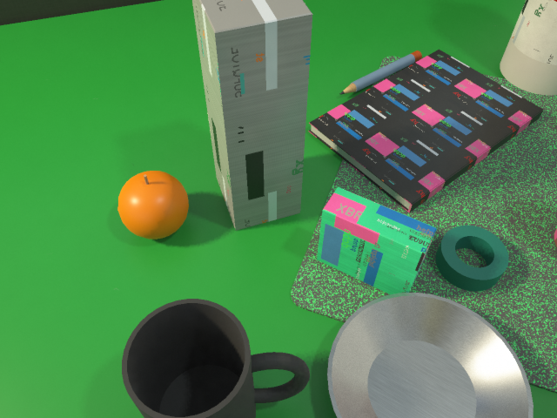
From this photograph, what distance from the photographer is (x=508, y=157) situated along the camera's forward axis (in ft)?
1.721

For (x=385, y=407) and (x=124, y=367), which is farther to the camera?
(x=385, y=407)

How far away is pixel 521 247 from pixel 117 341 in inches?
14.08

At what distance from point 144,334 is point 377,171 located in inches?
11.18

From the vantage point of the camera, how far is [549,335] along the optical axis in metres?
0.402

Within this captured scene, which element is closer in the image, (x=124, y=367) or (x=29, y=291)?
(x=124, y=367)

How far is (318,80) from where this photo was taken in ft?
1.993

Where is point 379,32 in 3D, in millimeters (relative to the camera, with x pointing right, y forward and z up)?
(134, 671, 234)

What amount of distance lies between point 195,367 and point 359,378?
0.406ft

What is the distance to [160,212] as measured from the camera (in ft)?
1.387

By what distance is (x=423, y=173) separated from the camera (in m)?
0.493

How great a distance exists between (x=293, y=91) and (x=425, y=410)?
0.247 meters

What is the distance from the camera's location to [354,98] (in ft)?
1.845

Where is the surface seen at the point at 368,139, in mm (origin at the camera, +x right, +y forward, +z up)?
(93, 522, 72)

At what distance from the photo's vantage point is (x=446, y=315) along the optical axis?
0.393 metres

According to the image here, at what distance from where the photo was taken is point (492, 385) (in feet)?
1.204
